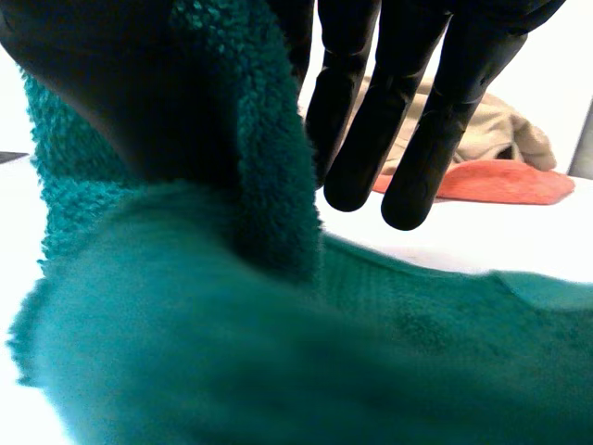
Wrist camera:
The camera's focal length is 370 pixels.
am i right that point (584,266) is further from camera than point (578,29)
no
I'd like the distance from the camera to point (366,234).
From the lens, point (366,234) is about 0.305 m away.
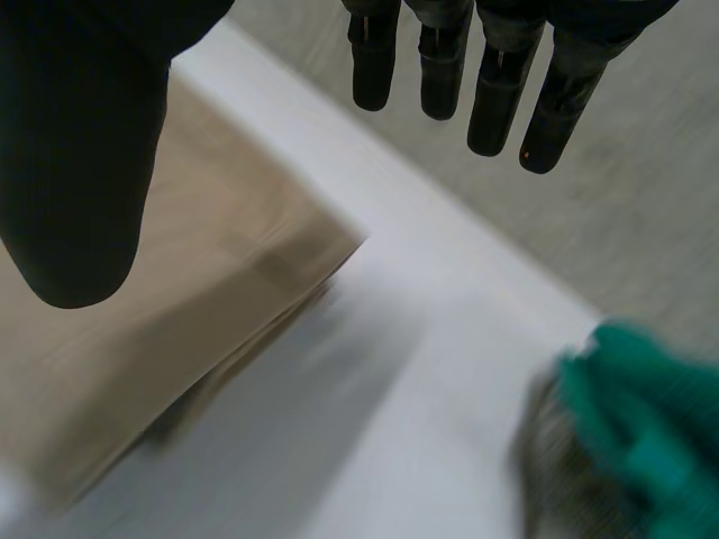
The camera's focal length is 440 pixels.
am i right that point (415,295) is further from camera than point (624,511)
yes
I'd like the distance from the camera to point (606,372).
From the lens, point (606,372) is about 0.265 m away.
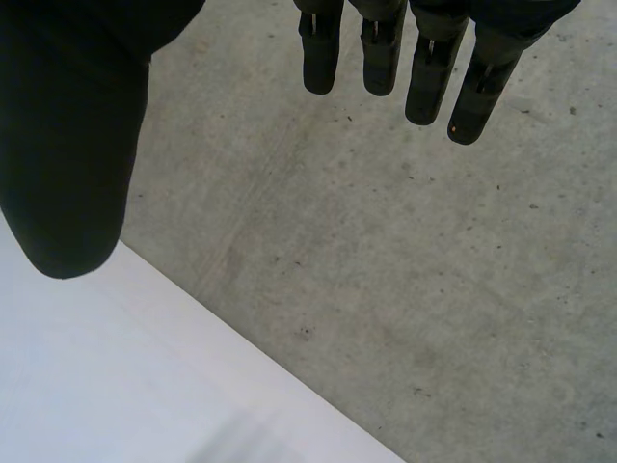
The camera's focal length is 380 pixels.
am i right that point (302,437) is further from camera than point (415,440)
no
I'd like the distance from the camera to point (137,311).
From the lens, point (137,311) is about 0.558 m away.
